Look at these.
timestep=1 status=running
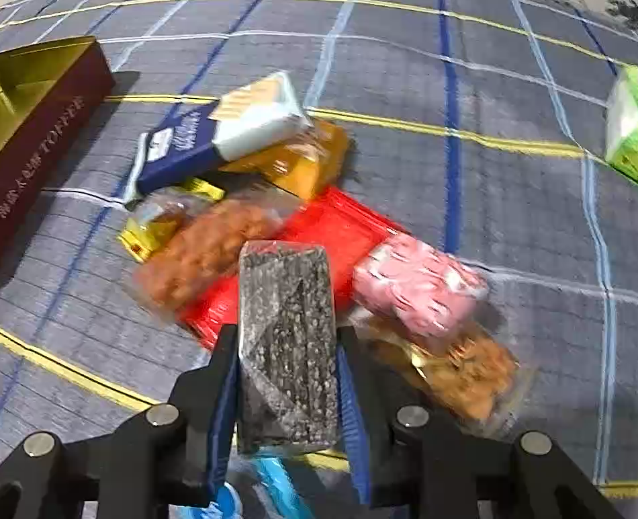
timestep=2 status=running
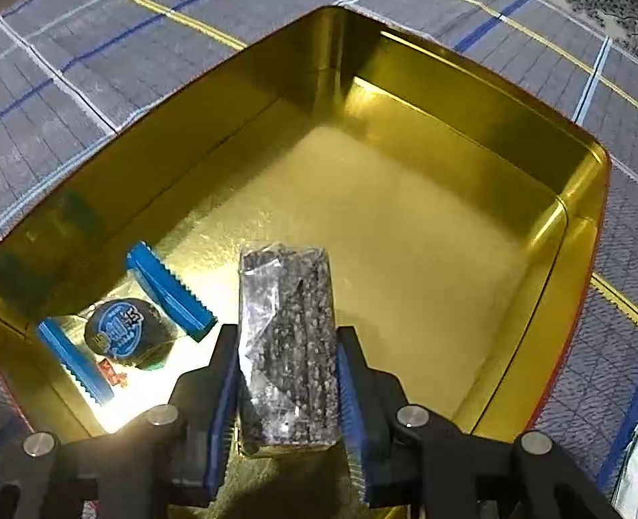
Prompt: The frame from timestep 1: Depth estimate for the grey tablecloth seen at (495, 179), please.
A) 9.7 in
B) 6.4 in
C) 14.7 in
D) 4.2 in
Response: A

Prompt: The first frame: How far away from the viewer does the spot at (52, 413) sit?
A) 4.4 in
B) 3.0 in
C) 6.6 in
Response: C

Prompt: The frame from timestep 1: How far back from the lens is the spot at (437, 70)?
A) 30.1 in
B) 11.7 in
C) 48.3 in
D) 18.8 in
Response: B

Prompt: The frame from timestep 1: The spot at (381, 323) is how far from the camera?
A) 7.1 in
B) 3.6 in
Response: A

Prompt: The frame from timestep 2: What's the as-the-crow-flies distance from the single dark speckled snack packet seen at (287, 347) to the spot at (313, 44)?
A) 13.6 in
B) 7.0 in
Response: B

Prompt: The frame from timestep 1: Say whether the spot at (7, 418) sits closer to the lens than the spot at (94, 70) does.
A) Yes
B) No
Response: A

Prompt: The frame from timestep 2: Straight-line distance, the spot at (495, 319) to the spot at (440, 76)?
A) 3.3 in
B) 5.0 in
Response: B

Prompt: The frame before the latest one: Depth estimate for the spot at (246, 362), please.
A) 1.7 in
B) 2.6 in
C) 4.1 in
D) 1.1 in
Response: C

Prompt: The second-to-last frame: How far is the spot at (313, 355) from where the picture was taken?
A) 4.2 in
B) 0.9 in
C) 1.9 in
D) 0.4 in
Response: A

